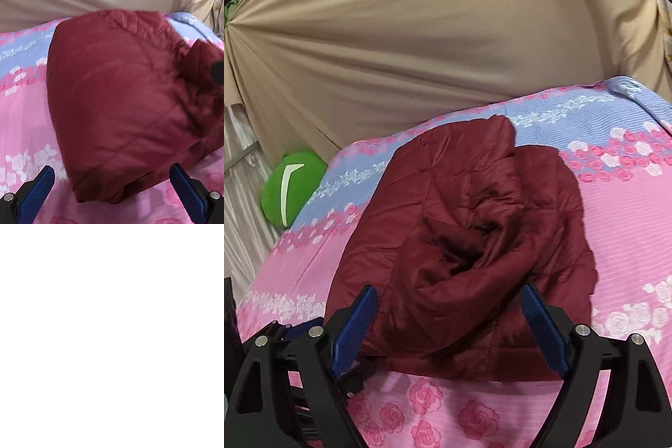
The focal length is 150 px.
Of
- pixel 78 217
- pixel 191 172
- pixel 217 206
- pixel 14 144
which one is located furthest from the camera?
pixel 14 144

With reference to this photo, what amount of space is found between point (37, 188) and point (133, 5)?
28.34 inches

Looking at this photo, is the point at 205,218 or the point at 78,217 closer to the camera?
the point at 205,218

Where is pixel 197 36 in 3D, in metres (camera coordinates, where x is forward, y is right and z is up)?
(0.469, 0.350, 0.321)

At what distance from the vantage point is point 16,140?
19.5cm

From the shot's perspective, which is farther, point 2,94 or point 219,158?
point 2,94

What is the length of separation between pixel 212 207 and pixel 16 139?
0.833 ft

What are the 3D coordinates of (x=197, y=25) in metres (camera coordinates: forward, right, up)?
(0.483, 0.371, 0.391)

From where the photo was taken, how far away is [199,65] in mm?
113

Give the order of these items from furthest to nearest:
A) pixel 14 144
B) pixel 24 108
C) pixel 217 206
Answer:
pixel 24 108
pixel 14 144
pixel 217 206

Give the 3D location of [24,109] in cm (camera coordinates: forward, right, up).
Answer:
(24.4, -16.5, 0.8)

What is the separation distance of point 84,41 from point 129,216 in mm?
208

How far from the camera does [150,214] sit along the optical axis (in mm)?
123

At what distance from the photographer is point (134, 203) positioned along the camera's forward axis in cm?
13.3

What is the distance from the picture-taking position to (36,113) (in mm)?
234

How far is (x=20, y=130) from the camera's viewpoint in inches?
8.25

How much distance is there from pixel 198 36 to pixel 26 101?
2.087 ft

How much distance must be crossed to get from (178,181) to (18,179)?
0.614 ft

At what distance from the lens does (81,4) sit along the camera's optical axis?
47.3 centimetres

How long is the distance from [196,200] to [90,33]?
211 mm

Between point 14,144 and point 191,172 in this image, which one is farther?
point 14,144

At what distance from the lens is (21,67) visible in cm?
35.2

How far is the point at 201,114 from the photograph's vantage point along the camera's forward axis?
103 millimetres
